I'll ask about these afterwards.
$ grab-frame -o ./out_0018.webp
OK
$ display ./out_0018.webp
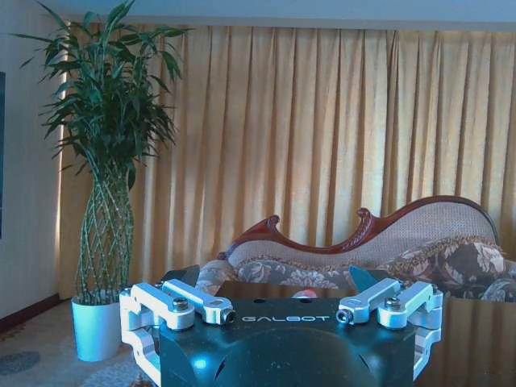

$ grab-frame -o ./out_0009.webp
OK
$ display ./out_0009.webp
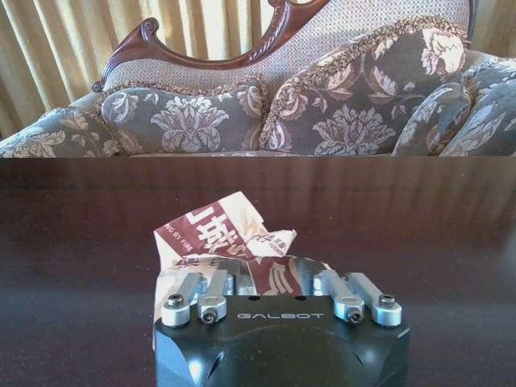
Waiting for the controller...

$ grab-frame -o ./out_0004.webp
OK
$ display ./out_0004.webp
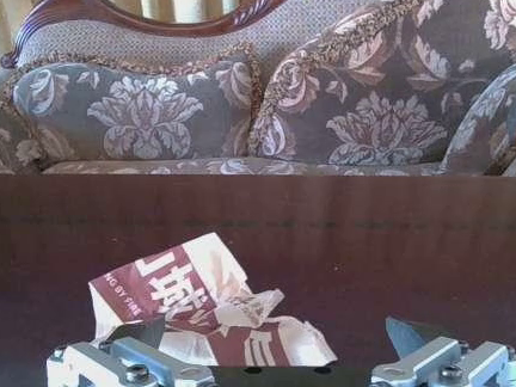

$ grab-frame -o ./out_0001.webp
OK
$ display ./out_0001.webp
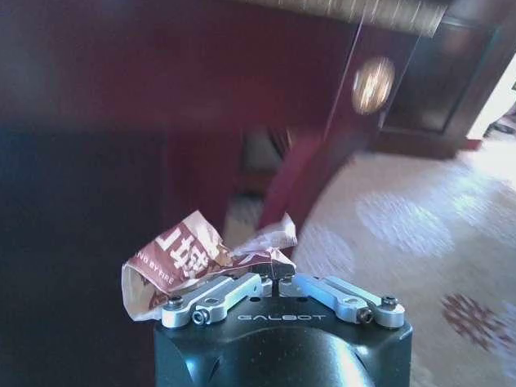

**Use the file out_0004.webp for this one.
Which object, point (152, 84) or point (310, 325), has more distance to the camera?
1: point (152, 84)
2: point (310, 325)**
1

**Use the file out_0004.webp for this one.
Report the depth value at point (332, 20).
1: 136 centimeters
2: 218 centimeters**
1

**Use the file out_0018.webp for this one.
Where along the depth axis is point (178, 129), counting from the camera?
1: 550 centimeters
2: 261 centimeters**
2

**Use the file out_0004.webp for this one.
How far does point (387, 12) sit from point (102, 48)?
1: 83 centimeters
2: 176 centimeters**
1

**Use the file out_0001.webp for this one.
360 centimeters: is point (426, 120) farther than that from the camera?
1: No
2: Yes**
1

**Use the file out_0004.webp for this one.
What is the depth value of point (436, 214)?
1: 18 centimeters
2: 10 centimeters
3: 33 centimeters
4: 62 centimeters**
3

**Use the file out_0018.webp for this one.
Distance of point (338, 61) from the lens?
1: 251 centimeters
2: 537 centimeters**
1

